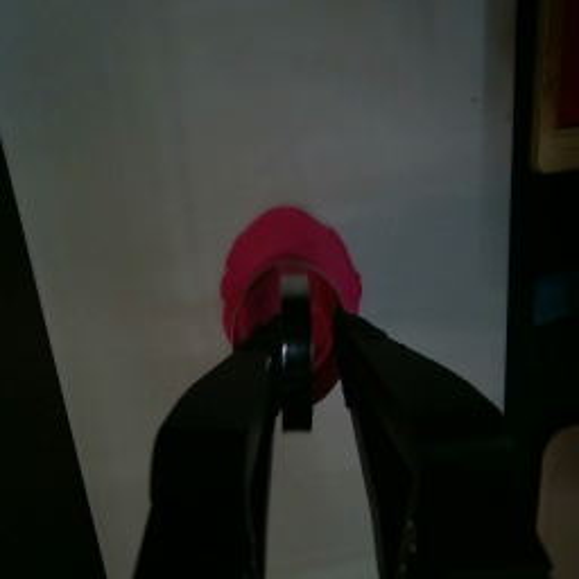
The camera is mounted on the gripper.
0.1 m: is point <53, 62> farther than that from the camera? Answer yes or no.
yes
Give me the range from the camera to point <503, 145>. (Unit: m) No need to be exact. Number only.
0.20
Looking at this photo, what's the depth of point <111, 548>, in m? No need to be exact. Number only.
0.23
